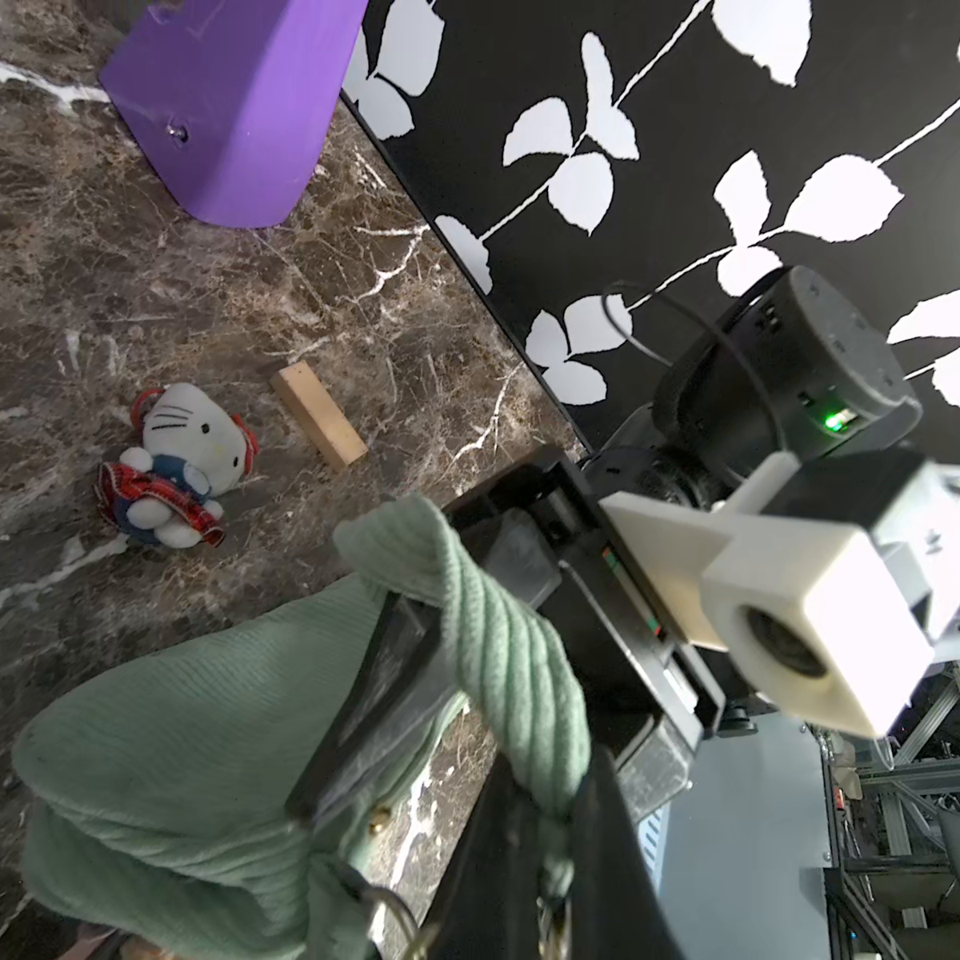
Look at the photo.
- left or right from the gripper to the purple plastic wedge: left
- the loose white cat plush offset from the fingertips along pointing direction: 18 cm
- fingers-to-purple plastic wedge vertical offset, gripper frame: up: 12 cm
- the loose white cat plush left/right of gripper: left
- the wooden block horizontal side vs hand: left
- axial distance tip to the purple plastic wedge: 33 cm
